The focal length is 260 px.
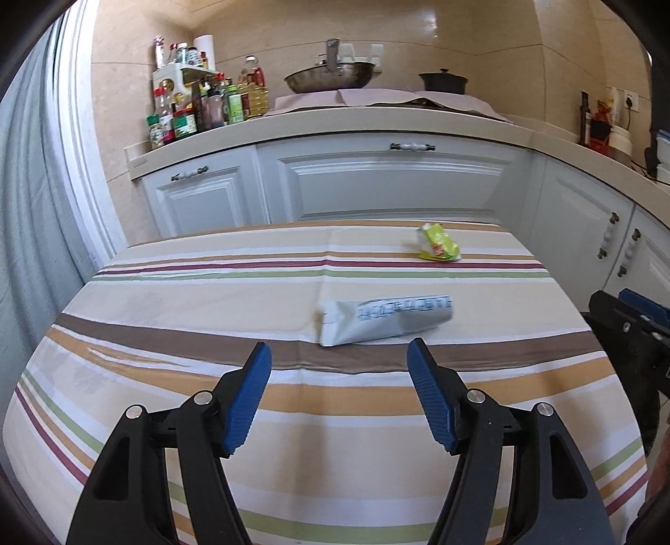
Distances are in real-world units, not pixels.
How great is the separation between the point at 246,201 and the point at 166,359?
549mm

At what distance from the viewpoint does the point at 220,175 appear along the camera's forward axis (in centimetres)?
59.1

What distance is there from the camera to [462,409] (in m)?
0.071

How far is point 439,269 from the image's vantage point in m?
0.278

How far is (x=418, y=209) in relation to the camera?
2.247 feet

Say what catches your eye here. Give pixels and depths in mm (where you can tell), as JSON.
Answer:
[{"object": "curtain", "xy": [29, 210]}, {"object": "wok", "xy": [331, 78], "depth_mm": 599}, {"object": "striped tablecloth", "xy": [168, 302], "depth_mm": 259}, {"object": "yellow-green snack packet", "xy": [439, 242], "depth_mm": 280}, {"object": "black pot", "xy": [444, 82], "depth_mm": 644}]

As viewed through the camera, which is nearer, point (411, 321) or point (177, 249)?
point (411, 321)

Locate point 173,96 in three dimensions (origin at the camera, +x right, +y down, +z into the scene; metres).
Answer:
(-0.543, -0.606, 0.543)

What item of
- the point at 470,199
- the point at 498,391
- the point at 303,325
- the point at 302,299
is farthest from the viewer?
the point at 470,199

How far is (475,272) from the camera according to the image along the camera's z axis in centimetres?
26.9

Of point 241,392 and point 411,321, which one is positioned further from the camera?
point 411,321

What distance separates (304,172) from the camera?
0.618 m

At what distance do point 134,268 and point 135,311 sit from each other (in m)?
0.143

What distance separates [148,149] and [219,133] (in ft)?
1.096

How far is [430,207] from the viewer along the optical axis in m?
0.681

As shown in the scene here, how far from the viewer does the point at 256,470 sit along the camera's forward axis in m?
0.121

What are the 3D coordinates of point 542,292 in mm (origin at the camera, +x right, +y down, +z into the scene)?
(235, 13, 230)

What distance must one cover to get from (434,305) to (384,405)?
81 millimetres
